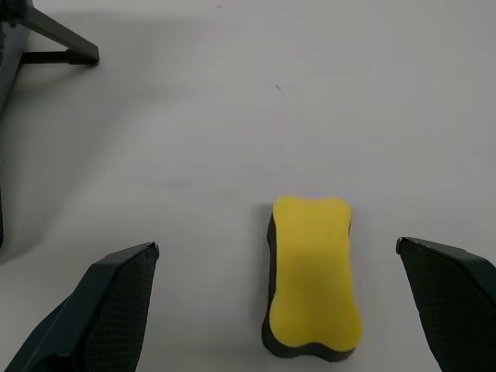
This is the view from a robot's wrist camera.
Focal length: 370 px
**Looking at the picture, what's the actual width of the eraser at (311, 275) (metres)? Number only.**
0.034

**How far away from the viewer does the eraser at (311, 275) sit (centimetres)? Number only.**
15.2

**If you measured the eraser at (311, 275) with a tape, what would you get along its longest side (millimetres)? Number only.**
69

